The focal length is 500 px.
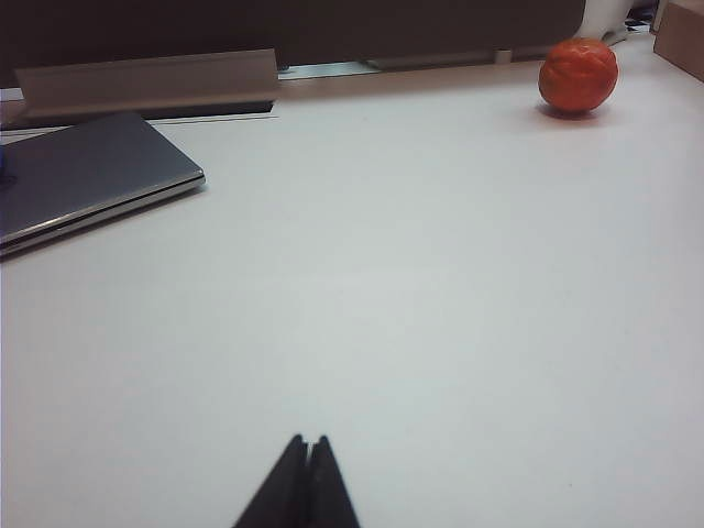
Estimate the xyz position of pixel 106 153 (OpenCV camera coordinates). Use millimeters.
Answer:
(-254, -110, 506)

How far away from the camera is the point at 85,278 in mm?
368

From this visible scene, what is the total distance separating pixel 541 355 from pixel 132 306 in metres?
0.260

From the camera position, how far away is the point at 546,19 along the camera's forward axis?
67.9 centimetres

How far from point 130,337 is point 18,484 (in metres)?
0.099

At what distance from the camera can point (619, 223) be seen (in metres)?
0.373

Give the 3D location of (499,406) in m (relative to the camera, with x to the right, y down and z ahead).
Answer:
(0.071, 0.072, 0.251)

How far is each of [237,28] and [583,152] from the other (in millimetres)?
481

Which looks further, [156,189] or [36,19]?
[36,19]

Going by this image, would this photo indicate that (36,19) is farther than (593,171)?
Yes

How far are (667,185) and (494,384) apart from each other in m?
0.268

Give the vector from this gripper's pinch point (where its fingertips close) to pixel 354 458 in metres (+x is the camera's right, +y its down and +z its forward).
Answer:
(0.007, 0.054, 0.138)

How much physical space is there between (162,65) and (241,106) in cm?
13.2

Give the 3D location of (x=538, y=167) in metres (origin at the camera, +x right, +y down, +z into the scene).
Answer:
(0.163, -0.086, 0.455)

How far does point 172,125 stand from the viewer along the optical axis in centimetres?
62.0

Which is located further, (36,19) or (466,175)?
(36,19)

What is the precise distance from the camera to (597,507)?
20.7 cm

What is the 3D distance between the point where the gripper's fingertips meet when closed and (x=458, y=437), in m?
0.161

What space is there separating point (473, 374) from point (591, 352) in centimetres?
6.7

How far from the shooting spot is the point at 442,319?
0.305m

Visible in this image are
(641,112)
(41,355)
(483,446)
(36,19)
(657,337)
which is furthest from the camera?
(36,19)

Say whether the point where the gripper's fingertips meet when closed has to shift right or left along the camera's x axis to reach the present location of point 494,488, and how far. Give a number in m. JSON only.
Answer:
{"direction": "right", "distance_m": 0.068}

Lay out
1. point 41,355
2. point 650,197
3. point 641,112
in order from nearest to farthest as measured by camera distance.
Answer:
point 41,355, point 650,197, point 641,112

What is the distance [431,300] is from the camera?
1.045 feet

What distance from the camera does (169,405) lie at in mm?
267

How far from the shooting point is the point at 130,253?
0.390 meters

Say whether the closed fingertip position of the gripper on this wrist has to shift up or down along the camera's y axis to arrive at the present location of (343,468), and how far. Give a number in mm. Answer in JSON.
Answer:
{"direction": "down", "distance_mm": 57}
